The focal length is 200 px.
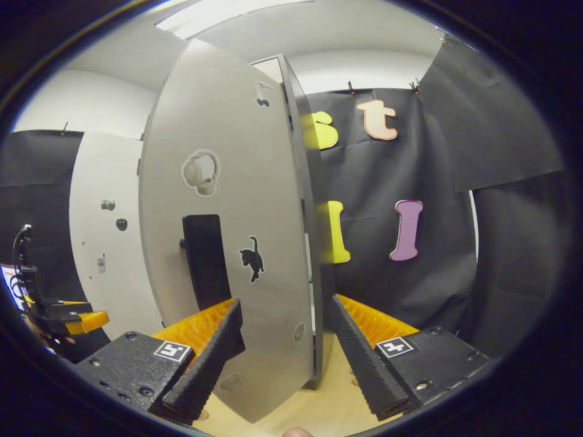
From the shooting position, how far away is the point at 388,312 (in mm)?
750

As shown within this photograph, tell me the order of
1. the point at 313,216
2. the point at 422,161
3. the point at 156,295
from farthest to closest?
the point at 422,161, the point at 313,216, the point at 156,295

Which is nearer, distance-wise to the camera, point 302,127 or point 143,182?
point 143,182

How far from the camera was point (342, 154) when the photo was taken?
791 mm

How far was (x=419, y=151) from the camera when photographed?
682 millimetres

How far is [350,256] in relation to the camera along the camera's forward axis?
794mm

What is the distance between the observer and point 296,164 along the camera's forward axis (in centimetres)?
31.5

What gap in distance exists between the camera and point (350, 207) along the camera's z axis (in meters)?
0.788

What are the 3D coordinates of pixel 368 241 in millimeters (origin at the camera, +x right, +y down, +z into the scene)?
(325, 107, 770)

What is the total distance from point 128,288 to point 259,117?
57.2 centimetres

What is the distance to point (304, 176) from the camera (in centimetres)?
30.9

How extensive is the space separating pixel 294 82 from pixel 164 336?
1.814ft

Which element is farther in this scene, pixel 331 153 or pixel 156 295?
pixel 331 153

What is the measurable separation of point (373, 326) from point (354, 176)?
0.771m

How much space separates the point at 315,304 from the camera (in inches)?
11.94

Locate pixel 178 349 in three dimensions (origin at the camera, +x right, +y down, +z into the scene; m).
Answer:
(-0.051, 0.069, 0.059)

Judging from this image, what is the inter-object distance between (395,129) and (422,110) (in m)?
0.244

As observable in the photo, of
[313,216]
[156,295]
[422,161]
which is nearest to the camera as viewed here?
[156,295]

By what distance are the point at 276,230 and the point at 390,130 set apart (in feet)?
2.704

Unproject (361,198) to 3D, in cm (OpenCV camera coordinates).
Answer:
(29.5, -9.4, 77.5)

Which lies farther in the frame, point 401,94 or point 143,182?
point 401,94

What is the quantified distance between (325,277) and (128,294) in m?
0.525

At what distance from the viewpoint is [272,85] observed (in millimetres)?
299
